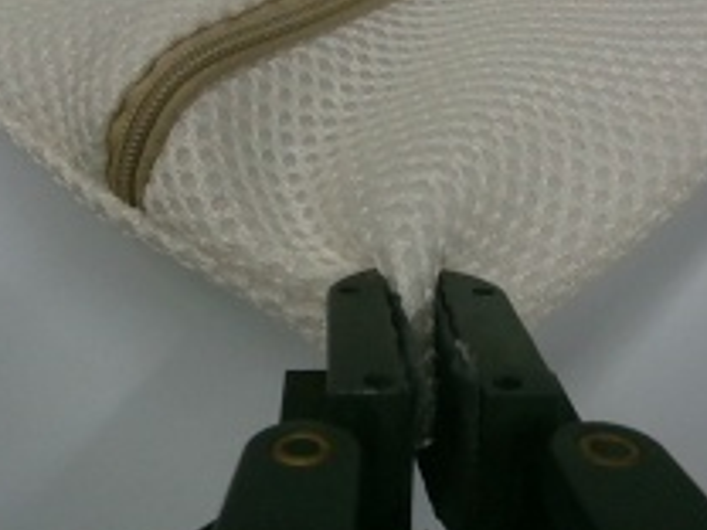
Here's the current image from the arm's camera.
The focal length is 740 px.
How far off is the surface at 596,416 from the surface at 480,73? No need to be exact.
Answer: About 7 cm.
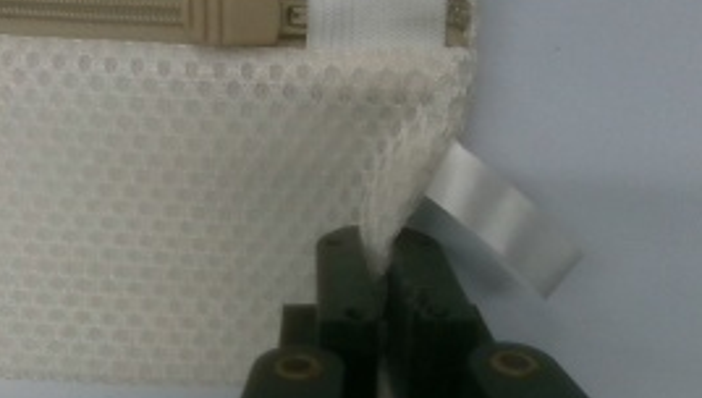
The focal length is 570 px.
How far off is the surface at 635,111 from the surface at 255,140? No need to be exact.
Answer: About 8 cm.
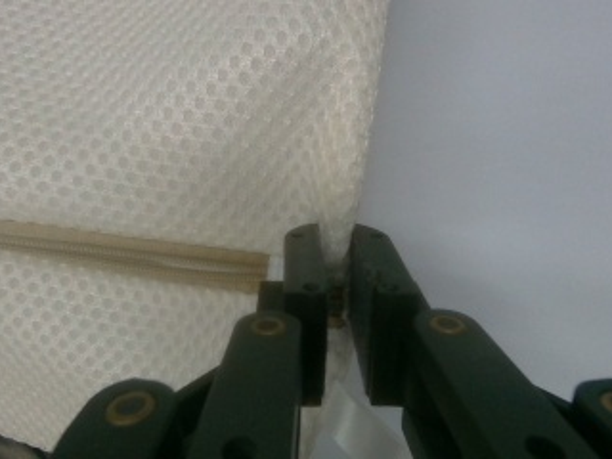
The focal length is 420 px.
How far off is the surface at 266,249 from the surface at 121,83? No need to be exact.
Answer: About 6 cm.
